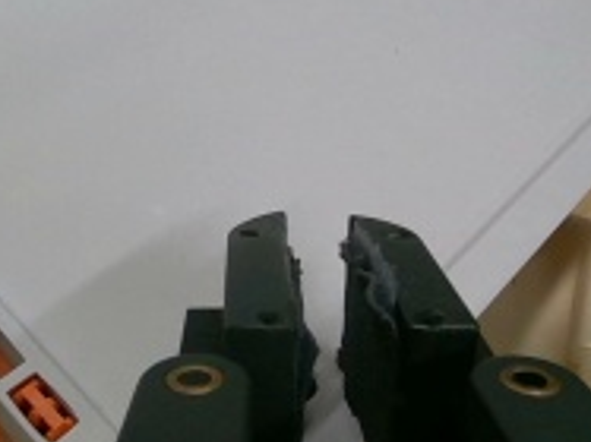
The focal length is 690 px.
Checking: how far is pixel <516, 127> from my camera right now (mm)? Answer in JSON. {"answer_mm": 151}
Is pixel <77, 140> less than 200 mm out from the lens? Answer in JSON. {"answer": true}
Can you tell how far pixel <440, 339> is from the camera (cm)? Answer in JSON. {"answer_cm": 7.5}
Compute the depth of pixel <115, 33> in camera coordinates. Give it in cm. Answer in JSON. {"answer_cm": 13.7}
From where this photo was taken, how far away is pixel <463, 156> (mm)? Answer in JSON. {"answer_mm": 142}
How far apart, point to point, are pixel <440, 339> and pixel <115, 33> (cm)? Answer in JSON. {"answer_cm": 9.4}
